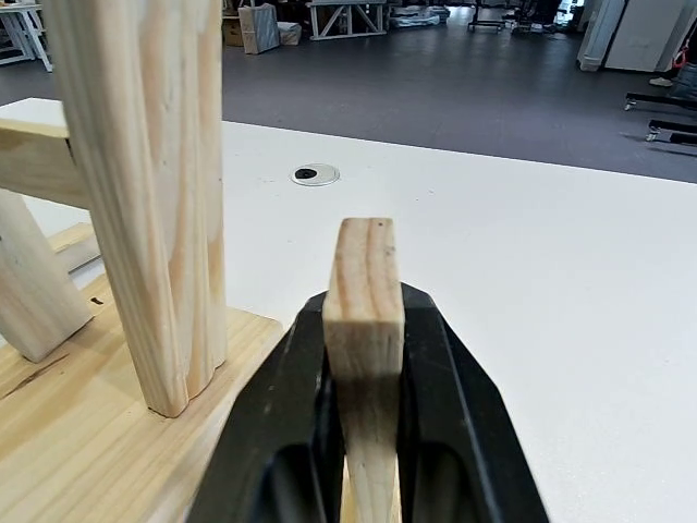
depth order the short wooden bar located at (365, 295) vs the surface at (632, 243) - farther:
The surface at (632, 243)
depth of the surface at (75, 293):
17 cm
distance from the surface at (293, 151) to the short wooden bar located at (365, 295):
37 cm
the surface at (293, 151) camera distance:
39 cm
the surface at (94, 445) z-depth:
12 cm
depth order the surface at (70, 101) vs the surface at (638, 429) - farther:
The surface at (638, 429)
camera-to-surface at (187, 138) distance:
9 cm
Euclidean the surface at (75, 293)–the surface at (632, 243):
38 cm
